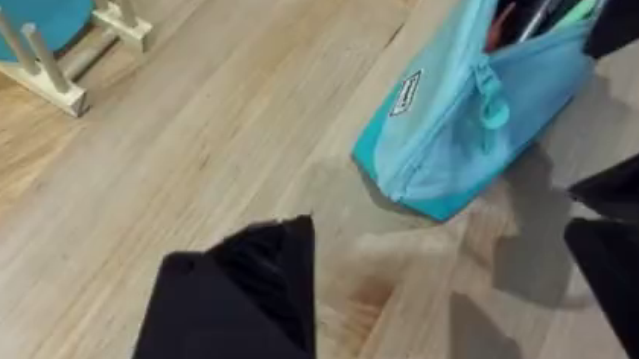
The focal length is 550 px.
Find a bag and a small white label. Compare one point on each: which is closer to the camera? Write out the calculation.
Bag: pixel (475, 101), depth ≈ 29.5 cm
Small white label: pixel (410, 84), depth ≈ 35.2 cm
Compare the depths: 29.5 < 35.2
Closer: bag
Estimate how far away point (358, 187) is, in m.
0.36
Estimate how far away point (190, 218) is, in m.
0.35
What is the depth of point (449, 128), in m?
0.30
